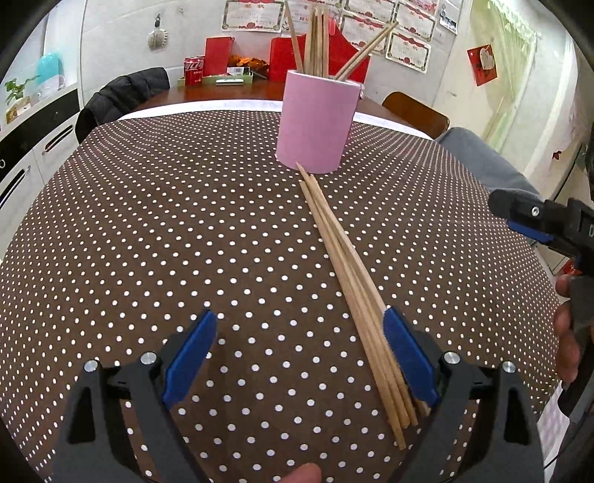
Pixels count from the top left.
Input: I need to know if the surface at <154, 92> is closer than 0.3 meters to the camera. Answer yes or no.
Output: no
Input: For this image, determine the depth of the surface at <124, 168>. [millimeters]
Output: 211 millimeters
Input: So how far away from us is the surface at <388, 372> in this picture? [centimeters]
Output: 11.8 centimeters
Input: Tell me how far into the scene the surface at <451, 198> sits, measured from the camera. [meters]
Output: 0.291 meters
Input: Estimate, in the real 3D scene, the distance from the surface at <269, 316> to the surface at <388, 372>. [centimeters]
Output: 8.3 centimeters
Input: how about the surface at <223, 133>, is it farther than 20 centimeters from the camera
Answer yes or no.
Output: yes
